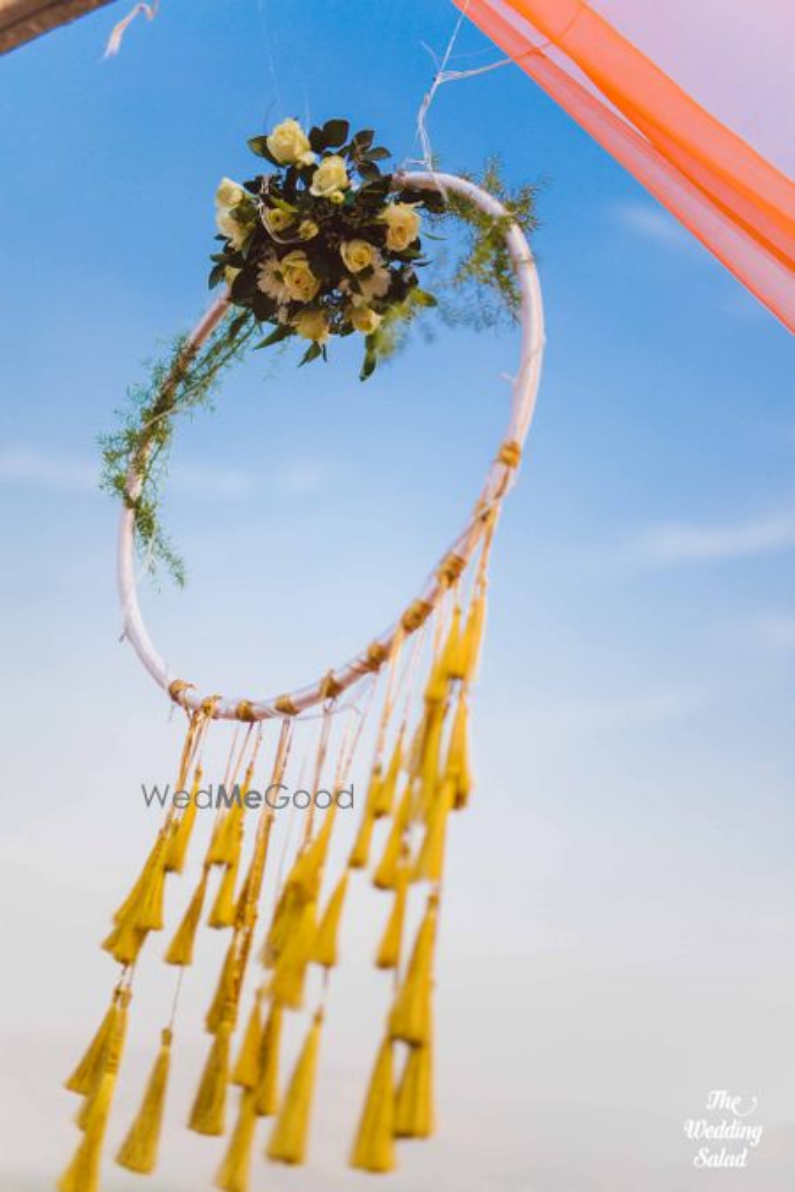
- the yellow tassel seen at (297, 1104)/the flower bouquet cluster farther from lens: the flower bouquet cluster
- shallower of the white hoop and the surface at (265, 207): the white hoop
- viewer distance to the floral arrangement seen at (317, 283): 195 cm
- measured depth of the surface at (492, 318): 184 cm
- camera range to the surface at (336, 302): 198 cm
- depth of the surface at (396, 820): 152 cm
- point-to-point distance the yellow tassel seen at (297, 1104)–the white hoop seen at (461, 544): 53 cm
